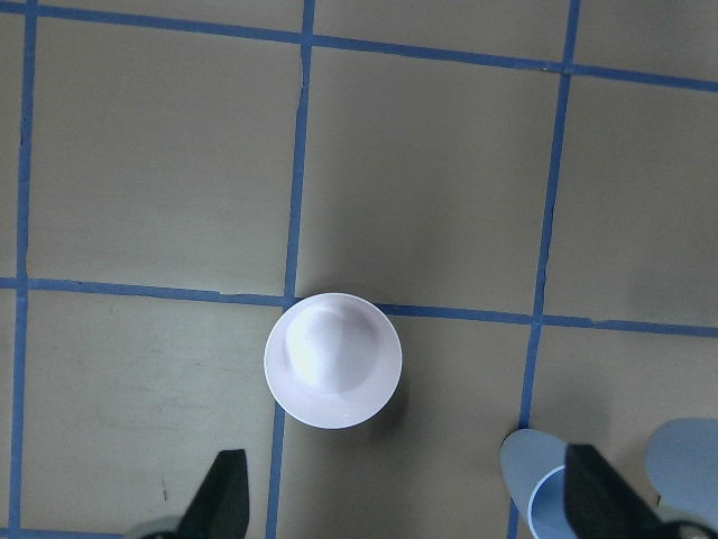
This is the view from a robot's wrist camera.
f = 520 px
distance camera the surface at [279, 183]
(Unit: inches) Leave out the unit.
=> 19.0
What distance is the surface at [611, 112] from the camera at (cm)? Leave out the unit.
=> 49.8
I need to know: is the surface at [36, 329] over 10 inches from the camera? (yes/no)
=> yes
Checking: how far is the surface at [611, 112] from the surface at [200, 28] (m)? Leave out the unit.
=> 0.391
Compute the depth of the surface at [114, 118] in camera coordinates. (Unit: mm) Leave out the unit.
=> 467
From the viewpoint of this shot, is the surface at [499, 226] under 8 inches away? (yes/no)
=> no
